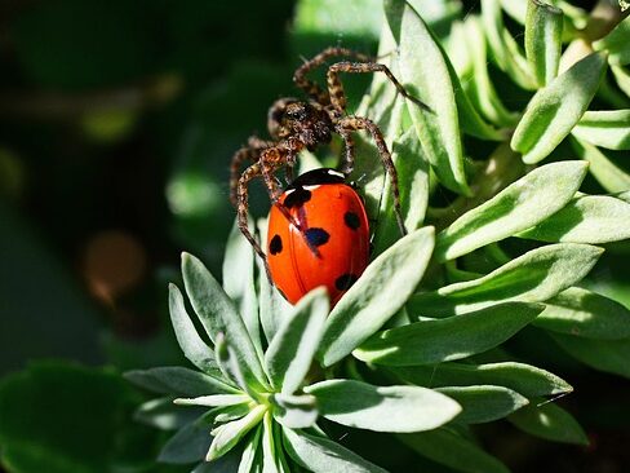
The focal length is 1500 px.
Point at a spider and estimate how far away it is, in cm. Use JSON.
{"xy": [310, 133], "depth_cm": 9.9}
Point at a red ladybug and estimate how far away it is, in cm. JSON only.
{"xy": [318, 237], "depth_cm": 8.0}
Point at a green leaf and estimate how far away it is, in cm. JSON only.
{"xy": [448, 336], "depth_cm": 7.6}
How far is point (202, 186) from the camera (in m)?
0.12
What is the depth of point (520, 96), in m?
0.09
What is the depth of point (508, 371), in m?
0.08
